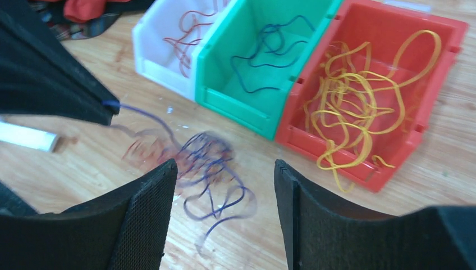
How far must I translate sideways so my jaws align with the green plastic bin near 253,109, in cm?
2.6 to the right
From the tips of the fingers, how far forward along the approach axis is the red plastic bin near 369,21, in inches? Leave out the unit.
7.6
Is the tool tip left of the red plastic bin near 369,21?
yes
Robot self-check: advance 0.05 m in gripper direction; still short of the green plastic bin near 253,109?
yes
